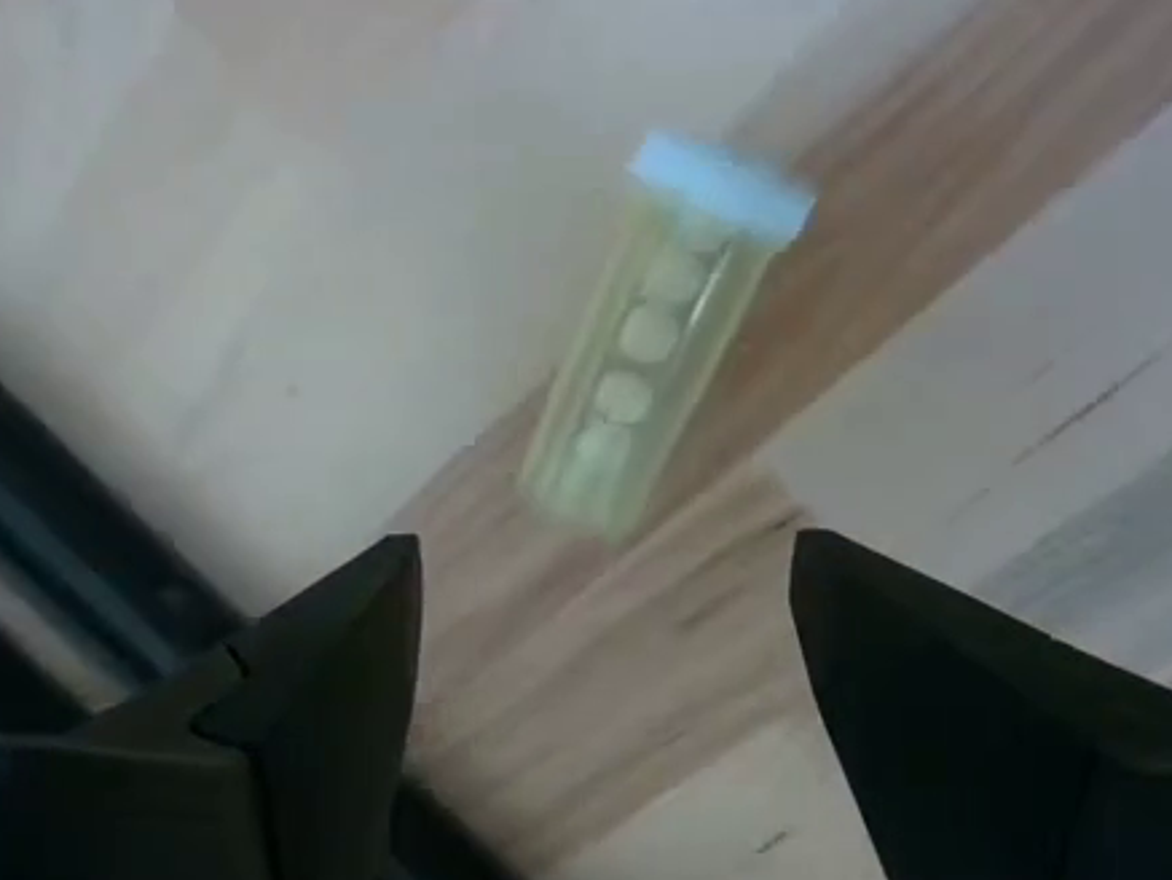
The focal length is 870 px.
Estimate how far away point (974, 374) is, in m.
0.14
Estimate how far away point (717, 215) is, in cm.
14.2
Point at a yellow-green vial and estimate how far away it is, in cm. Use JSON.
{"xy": [647, 368], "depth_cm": 15.5}
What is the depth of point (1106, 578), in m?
0.15
